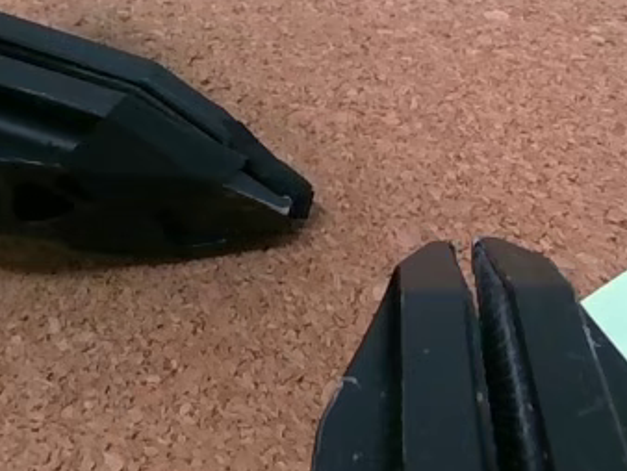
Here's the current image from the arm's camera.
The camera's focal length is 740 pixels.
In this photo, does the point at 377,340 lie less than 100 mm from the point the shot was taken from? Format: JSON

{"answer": true}

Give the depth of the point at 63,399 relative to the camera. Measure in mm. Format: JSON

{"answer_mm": 108}

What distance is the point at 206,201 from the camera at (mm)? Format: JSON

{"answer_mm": 117}

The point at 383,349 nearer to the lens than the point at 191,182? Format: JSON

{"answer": true}

